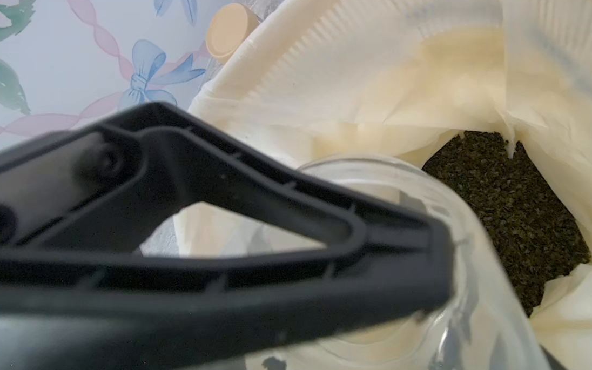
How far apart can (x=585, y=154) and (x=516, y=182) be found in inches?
5.54

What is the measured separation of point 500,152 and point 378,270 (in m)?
0.385

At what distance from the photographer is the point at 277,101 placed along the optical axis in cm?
24.9

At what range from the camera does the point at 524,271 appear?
33.8 centimetres

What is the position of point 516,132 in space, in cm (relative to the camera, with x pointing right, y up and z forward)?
(23.9, 5.3, 35.6)

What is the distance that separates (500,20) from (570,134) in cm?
9.7

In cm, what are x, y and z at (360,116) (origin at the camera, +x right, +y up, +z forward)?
(5.4, 5.3, 29.4)

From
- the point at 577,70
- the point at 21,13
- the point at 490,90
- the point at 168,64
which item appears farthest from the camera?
the point at 168,64

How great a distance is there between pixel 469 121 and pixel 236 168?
351 millimetres

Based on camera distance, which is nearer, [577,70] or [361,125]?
[577,70]

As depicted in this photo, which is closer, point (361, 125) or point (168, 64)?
point (361, 125)

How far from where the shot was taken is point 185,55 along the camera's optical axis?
0.754 meters

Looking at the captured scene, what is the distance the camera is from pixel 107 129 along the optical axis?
95mm

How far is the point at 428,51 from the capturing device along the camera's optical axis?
0.267m

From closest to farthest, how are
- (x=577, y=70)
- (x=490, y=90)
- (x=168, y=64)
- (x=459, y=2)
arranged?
(x=577, y=70) → (x=459, y=2) → (x=490, y=90) → (x=168, y=64)

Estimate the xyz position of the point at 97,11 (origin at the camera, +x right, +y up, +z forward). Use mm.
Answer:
(-307, 260, 621)

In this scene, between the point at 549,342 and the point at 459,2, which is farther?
the point at 459,2

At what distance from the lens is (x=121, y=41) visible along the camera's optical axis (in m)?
0.663

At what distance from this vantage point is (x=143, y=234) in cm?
9.7

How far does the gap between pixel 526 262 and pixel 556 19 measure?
25.0 centimetres

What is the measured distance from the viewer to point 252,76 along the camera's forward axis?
231mm

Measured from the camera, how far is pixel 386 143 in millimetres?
339

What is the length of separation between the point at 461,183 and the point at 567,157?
137 mm
